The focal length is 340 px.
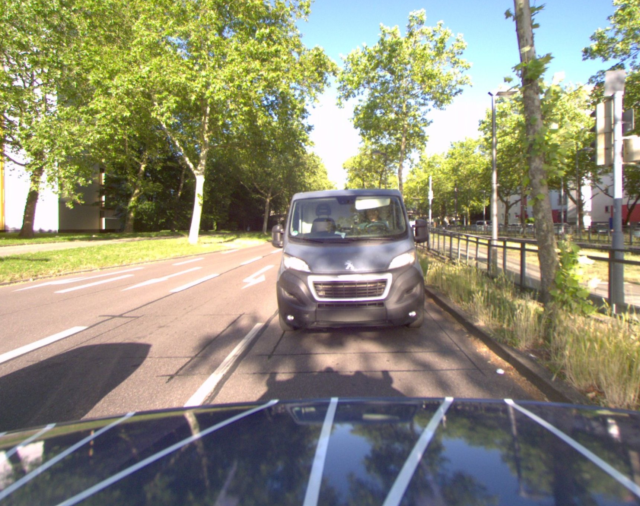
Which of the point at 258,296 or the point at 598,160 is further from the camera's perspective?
the point at 258,296

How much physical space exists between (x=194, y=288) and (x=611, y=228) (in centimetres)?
968

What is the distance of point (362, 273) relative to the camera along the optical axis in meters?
4.20

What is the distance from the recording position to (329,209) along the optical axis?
5.34m

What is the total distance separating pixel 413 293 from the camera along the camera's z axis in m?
4.30

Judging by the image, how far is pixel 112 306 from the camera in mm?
8093

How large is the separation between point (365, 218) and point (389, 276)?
146 cm

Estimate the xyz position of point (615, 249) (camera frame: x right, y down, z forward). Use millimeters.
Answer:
(4792, -53, 5297)

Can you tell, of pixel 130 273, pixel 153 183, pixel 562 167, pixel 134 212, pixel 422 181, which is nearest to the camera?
pixel 562 167

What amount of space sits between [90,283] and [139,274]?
6.58 feet

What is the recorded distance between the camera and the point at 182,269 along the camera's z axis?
14384 mm

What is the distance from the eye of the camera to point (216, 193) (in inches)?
1790

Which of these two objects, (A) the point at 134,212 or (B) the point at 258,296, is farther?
(A) the point at 134,212

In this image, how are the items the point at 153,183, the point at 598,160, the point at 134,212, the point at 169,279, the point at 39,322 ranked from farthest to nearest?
the point at 153,183 → the point at 134,212 → the point at 169,279 → the point at 39,322 → the point at 598,160

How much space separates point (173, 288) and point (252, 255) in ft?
31.9

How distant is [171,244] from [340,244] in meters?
19.4

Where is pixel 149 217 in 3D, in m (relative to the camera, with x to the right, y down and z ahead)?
(-17.91, -3.85, 36.32)

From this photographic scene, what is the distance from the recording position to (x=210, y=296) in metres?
8.63

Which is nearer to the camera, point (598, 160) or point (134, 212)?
point (598, 160)

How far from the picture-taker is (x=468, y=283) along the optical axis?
313 inches

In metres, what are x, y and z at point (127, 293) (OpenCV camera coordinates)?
(-5.20, 1.06, 9.50)

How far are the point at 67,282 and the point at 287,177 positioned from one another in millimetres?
34220

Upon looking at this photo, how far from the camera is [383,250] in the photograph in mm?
4669
